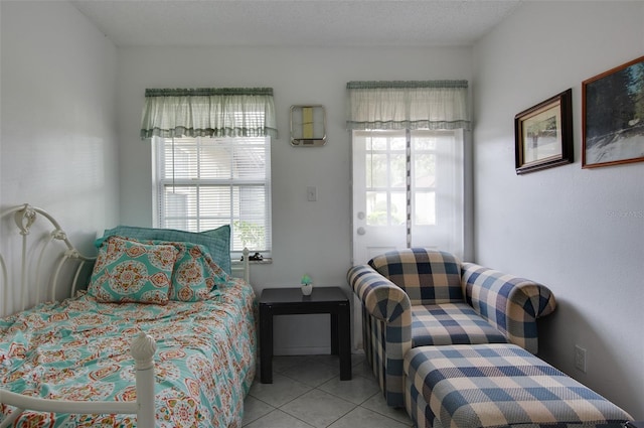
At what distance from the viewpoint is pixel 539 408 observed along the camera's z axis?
1273mm

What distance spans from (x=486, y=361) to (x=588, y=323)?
594 millimetres

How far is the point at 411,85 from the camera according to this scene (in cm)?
279

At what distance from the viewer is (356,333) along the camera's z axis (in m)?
2.83

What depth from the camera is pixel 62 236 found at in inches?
80.3

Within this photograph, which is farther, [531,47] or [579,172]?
[531,47]

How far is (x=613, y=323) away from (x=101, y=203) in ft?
10.0

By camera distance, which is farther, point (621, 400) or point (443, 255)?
point (443, 255)

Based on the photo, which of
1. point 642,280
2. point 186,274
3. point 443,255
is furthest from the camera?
point 443,255

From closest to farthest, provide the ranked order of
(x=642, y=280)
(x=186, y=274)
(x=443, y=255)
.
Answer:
(x=642, y=280), (x=186, y=274), (x=443, y=255)

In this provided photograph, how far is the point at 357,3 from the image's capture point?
2.24 metres

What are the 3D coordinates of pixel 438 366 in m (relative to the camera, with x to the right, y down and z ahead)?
(0.52, 0.68, 1.61)

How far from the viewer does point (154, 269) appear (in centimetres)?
208

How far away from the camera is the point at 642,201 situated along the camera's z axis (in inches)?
58.0

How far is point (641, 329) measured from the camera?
4.91 feet

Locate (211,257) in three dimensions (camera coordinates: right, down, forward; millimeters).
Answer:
(-743, 292, 2422)

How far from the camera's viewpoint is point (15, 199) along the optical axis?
1764mm

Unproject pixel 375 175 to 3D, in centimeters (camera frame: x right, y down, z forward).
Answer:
(42, -30, 283)

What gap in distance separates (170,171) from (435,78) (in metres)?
2.22

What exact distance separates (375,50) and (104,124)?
2098 mm

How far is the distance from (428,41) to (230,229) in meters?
2.10

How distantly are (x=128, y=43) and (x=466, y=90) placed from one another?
8.63 ft

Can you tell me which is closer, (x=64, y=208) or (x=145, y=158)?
(x=64, y=208)
